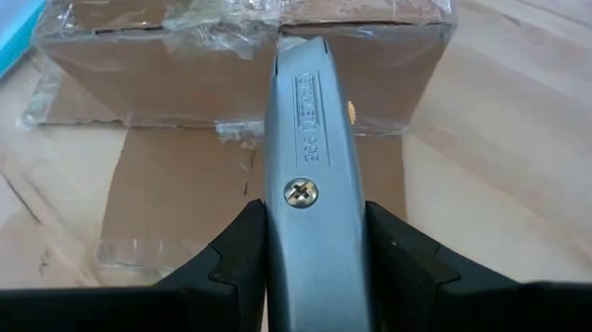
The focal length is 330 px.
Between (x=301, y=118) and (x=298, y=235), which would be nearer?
(x=298, y=235)

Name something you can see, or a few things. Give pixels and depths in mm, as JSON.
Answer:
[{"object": "grey utility knife", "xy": [307, 153], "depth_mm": 98}]

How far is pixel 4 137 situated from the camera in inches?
10.59

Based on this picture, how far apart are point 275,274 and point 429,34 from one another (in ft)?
0.408

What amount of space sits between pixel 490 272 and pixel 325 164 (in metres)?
0.047

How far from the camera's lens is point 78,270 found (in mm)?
215

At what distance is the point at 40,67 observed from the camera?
0.971ft

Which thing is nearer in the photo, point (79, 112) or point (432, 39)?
point (432, 39)

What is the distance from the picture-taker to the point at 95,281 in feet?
0.692

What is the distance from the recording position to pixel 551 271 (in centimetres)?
18.5

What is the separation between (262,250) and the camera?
81 millimetres

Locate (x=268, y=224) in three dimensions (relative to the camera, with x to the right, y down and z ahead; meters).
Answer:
(-0.008, 0.016, 0.091)

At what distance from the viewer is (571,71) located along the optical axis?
23.2 centimetres

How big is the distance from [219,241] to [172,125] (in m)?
0.192

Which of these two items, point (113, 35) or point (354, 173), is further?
point (113, 35)

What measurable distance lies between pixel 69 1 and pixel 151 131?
10.4 cm

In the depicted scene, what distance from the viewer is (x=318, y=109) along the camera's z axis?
0.107 metres

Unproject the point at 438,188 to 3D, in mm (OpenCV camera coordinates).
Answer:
(90, 14, 210)
